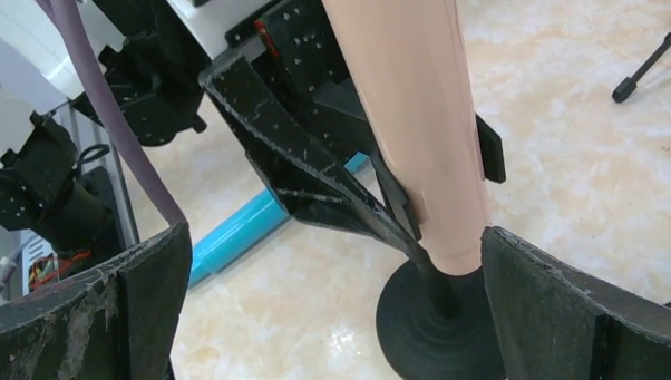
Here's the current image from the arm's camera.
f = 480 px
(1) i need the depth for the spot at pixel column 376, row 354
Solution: 36.1 centimetres
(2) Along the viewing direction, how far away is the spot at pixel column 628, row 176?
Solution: 38.0 centimetres
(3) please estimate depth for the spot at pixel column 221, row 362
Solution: 39.7 centimetres
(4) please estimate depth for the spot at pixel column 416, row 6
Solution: 11.7 centimetres
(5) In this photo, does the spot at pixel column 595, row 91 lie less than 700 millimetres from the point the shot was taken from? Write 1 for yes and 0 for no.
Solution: 1
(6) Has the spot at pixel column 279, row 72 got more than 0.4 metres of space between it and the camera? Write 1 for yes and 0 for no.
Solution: 0
